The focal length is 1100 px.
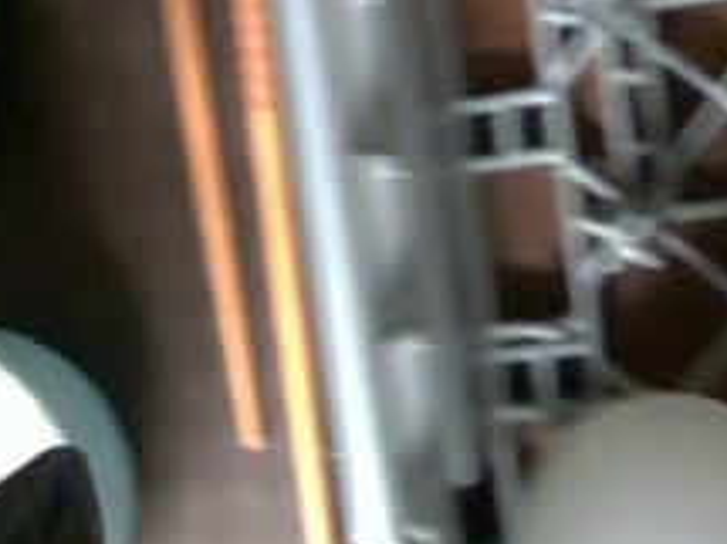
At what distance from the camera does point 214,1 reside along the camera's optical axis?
0.318 meters

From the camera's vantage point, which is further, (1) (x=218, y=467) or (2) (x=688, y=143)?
(1) (x=218, y=467)

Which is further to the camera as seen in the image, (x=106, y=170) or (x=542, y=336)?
(x=106, y=170)

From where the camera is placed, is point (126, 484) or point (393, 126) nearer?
point (393, 126)

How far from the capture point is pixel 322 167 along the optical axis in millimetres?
216

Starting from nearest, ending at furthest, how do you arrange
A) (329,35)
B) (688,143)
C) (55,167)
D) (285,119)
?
1. (329,35)
2. (688,143)
3. (285,119)
4. (55,167)

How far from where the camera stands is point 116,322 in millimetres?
342

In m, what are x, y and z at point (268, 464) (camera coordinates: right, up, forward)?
(-0.027, -0.055, 0.333)

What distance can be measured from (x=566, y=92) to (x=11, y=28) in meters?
0.173

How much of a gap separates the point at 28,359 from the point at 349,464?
14.6cm

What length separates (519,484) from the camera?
1.002ft

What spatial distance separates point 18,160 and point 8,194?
0.011 m

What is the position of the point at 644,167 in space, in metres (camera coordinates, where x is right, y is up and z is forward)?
(0.074, 0.028, 0.283)

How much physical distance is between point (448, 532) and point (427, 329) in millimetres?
45

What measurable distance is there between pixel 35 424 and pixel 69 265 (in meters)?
0.047

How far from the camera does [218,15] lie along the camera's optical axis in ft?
1.043

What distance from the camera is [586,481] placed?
0.229 m

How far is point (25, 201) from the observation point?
347 mm

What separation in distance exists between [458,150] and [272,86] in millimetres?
60

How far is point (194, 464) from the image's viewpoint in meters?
0.340

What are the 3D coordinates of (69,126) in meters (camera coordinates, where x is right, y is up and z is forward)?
(-0.089, 0.045, 0.339)

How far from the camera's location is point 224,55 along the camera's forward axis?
1.046 ft

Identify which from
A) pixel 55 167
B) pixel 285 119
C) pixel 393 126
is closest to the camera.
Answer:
pixel 393 126
